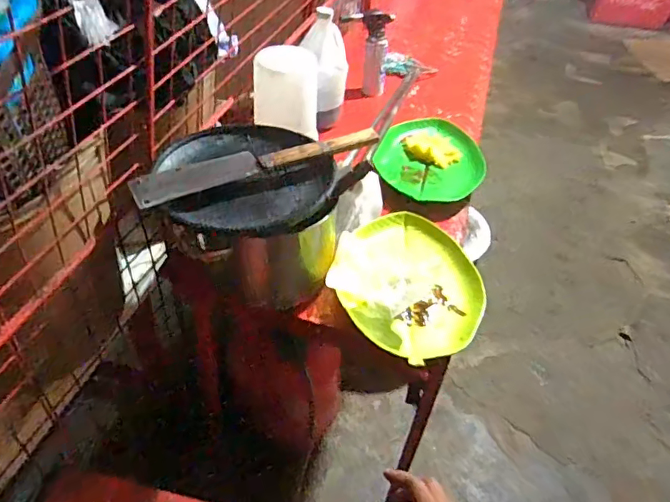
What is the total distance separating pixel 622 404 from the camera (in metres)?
1.86

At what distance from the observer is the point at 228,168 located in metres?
0.81

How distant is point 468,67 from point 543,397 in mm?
1216

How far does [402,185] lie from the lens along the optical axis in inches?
46.54

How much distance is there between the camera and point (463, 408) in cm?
168.6

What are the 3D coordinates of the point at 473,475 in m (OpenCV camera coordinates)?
(0.427, 0.694, 1.548)

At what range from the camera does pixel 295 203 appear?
30.95 inches

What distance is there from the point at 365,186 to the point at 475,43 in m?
1.23

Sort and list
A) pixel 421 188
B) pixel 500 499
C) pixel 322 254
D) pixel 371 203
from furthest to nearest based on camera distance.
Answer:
pixel 500 499, pixel 421 188, pixel 371 203, pixel 322 254

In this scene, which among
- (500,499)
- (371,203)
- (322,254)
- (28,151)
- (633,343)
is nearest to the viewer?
(28,151)

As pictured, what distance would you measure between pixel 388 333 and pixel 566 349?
1501mm

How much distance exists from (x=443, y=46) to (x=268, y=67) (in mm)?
1103

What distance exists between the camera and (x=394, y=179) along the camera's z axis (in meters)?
1.20

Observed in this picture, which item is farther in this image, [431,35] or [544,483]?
[431,35]

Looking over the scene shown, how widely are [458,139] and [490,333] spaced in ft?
3.48

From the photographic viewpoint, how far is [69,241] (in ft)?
2.30

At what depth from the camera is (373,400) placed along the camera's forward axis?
1693mm

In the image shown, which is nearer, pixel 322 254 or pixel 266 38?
pixel 322 254

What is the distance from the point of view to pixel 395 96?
153.2cm

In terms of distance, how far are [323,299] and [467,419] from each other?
101.1 centimetres

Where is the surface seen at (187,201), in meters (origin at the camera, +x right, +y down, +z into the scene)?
(-0.231, -0.077, 0.782)

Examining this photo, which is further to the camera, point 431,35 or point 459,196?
point 431,35

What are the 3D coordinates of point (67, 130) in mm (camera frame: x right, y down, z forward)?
(-344, -155, 640)
